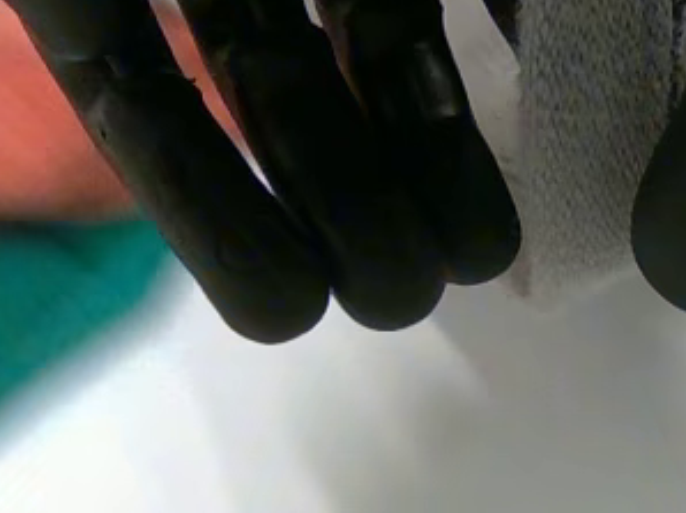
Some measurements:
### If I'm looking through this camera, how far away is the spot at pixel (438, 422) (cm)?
23.2 centimeters

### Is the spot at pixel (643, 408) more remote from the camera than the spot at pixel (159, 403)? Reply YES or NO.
NO

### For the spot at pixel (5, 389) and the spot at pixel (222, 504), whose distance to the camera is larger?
the spot at pixel (5, 389)

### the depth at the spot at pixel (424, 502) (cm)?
22.1 centimeters

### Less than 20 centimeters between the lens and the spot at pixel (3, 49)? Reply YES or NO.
NO

